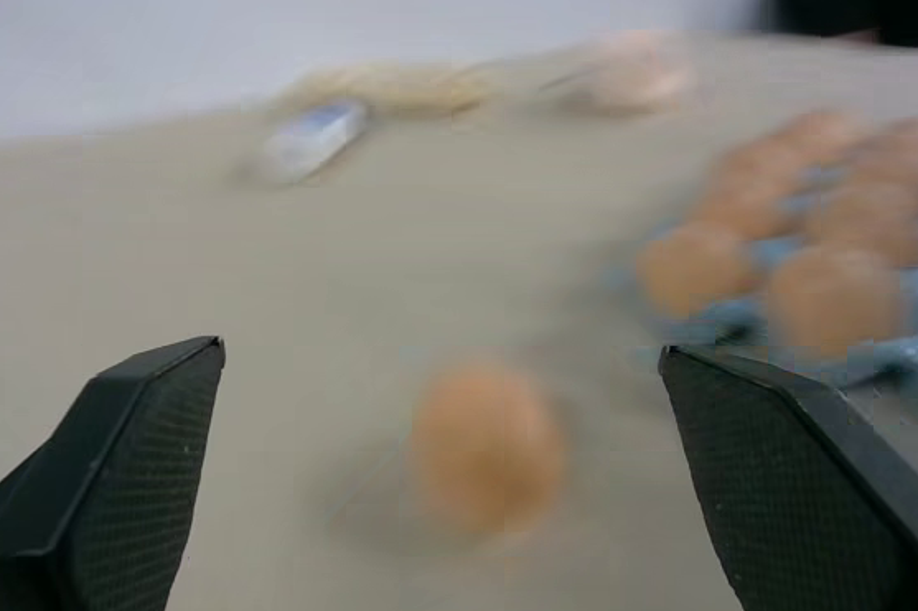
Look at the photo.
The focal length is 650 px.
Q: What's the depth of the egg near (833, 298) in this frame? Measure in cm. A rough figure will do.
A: 20 cm.
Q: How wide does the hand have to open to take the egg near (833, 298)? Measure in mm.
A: 43 mm.
